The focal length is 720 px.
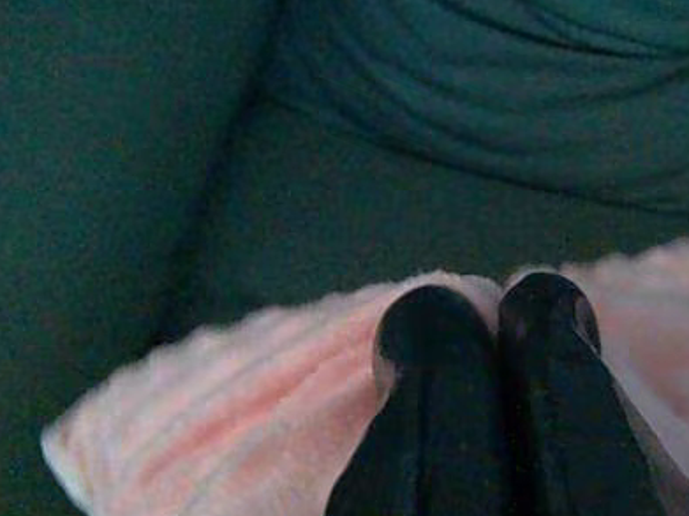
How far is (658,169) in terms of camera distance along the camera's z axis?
0.727 meters

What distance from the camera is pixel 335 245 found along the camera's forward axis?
0.568m

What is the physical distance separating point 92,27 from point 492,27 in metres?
0.348

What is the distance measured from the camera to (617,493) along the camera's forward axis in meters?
0.058

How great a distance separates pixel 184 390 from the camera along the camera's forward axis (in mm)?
162

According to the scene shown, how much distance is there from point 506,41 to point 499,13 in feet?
0.084

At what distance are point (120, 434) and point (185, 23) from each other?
0.425m

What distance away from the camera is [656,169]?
28.57 inches

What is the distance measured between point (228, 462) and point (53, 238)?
286mm

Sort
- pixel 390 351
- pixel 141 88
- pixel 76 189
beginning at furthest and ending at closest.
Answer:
pixel 141 88, pixel 76 189, pixel 390 351

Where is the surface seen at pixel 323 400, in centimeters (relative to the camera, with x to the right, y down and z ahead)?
(-0.3, 2.3, 11.8)

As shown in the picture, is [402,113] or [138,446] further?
[402,113]

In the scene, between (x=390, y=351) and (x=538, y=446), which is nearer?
(x=538, y=446)

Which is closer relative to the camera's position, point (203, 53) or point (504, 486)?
point (504, 486)

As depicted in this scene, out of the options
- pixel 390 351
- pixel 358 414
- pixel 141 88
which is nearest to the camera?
pixel 390 351

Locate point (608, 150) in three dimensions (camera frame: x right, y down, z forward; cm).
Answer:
(26.7, -11.0, 70.2)

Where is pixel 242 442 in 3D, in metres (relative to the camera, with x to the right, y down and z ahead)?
(-0.016, 0.030, 0.120)

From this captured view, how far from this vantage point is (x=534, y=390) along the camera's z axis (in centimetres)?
7.0

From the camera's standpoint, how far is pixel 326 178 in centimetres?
62.6

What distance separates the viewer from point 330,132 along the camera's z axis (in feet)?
2.234

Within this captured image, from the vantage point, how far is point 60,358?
0.351 metres

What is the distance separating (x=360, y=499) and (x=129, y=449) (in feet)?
0.343

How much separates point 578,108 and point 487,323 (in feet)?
2.099
